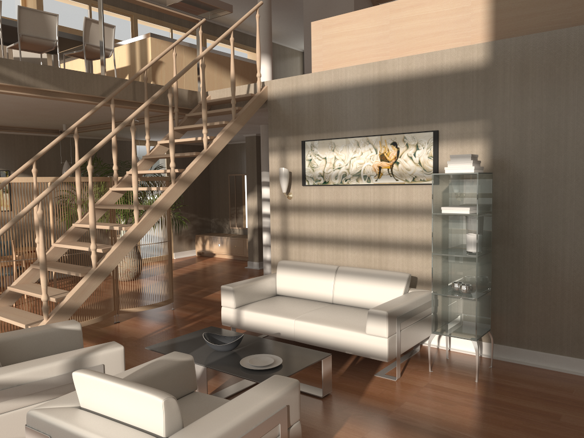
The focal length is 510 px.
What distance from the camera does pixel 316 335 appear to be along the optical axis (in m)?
4.18

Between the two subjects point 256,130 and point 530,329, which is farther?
point 256,130

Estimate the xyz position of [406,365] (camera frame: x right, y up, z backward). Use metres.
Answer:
(0.97, -1.23, -4.25)

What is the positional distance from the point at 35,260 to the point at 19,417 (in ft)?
17.5

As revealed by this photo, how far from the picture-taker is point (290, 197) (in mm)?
5636

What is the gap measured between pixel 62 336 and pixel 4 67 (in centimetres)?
259

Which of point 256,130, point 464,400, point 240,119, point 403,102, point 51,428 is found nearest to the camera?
point 51,428

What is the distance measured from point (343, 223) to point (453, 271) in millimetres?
1337

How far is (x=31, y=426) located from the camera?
2211 millimetres

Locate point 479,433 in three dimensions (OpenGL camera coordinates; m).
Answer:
(1.15, -1.31, -3.09)

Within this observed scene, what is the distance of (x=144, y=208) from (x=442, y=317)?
2.77 metres

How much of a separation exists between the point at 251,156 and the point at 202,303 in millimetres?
3328

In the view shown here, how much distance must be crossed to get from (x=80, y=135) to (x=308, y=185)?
5.02 metres

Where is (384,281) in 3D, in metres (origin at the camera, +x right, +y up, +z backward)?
(0.82, -0.55, -4.49)

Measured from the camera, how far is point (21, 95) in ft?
15.5

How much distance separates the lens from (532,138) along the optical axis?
410 centimetres

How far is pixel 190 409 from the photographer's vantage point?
102 inches

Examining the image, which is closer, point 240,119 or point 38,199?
point 38,199

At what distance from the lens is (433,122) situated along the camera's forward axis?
15.1 ft

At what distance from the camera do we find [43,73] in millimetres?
4801

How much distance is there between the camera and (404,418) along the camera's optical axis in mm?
3299

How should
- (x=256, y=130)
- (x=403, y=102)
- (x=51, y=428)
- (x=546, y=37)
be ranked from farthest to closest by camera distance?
(x=256, y=130), (x=403, y=102), (x=546, y=37), (x=51, y=428)

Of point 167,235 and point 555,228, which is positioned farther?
point 167,235
